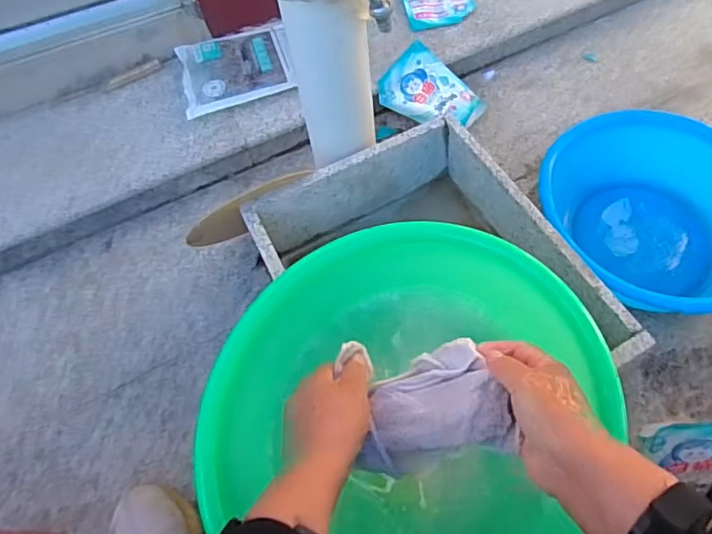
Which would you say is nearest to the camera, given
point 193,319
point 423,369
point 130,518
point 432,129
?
point 423,369

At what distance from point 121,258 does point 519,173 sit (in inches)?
28.65

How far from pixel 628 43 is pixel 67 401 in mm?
1281

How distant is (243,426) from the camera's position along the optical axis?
1.892 feet

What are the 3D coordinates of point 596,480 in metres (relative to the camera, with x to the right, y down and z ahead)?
(0.152, 0.132, 0.349)

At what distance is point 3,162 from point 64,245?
185mm

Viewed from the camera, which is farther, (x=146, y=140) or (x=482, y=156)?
(x=146, y=140)

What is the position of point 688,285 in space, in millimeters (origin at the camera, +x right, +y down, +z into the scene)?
(540, 32, 838)

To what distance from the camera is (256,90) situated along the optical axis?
106.7cm

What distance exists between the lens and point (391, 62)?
111.3 centimetres

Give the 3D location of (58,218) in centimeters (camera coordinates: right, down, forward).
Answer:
(-47.7, -9.0, 100.6)

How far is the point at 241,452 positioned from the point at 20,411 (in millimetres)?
509

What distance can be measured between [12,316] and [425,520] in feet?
2.479

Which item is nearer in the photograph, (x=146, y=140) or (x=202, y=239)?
(x=202, y=239)

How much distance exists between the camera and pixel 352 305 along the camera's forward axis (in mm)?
685

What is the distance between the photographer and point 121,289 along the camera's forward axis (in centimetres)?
100.3

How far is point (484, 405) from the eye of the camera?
1.491ft

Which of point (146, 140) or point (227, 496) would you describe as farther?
point (146, 140)

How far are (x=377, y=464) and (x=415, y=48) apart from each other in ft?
2.713

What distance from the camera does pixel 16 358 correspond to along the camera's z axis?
96.7 centimetres

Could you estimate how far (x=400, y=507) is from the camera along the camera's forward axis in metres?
0.574

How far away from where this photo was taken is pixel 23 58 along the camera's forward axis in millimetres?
1080

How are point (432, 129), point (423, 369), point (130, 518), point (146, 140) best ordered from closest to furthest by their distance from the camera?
point (423, 369), point (130, 518), point (432, 129), point (146, 140)
